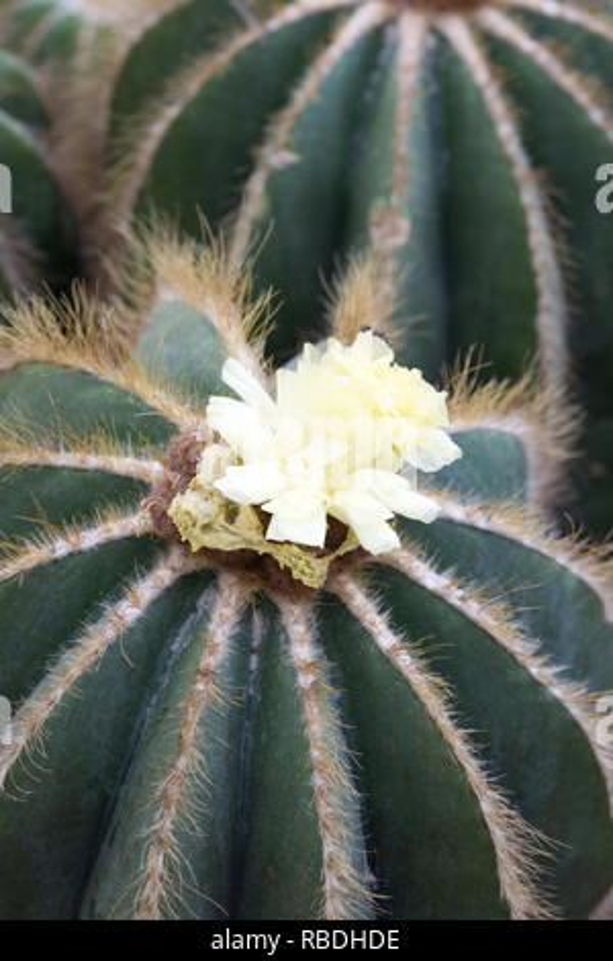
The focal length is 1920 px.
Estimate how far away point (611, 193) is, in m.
0.56
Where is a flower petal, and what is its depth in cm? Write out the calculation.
Pixel: (299, 528)
Edges: (268, 528), (325, 528)
Apparent span = 325 - 268 = 57 px
True span ≈ 1.1 cm
Distance from the camera = focal length * true span / apparent span = 1920 * 1.1 / 57 = 37.1 cm
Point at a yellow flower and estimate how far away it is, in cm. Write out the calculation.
Pixel: (334, 442)
Edges: (229, 446), (450, 440)
Apparent span = sqrt((450 - 229)^2 + (446 - 440)^2) = 221 px
True span ≈ 4.5 cm
Distance from the camera = focal length * true span / apparent span = 1920 * 4.5 / 221 = 39.1 cm
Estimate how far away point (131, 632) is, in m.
0.41
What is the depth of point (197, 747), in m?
0.40
